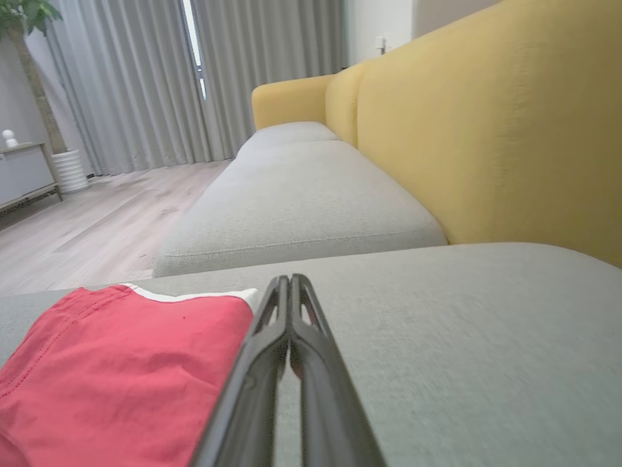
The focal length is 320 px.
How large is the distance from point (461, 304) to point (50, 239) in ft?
7.120

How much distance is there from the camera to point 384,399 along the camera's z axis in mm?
203

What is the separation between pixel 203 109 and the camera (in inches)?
133.57

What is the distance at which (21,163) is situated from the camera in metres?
2.166

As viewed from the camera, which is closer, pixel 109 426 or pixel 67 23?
pixel 109 426

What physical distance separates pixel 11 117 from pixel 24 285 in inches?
85.09

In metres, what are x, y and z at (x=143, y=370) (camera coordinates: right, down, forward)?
(-0.102, 0.083, 0.181)

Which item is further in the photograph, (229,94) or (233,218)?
(229,94)

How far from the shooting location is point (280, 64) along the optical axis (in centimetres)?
327.9

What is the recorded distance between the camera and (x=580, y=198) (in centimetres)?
50.9

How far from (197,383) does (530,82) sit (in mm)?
541

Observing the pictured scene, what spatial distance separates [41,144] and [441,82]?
2980mm

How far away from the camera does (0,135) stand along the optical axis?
2.351 meters

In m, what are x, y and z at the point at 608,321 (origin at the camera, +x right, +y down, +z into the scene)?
(0.247, 0.073, 0.269)

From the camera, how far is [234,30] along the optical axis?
3.148 meters

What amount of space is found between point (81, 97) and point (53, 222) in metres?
1.932

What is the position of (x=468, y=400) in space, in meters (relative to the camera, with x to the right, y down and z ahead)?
(0.100, 0.106, 0.201)

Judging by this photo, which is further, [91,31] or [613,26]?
[91,31]

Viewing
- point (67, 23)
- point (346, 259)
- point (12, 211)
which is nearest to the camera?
point (346, 259)

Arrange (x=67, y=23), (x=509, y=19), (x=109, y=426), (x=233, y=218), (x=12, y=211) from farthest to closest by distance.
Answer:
(x=67, y=23)
(x=12, y=211)
(x=233, y=218)
(x=509, y=19)
(x=109, y=426)

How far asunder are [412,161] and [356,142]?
2.682ft

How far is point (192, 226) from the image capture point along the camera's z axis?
63.3cm

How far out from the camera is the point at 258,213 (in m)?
0.635
